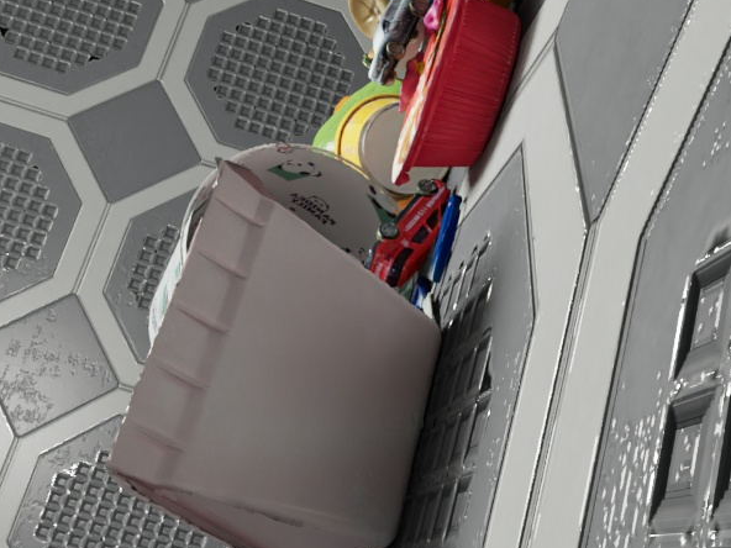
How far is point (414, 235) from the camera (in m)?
0.988
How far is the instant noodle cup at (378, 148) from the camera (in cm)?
117.5
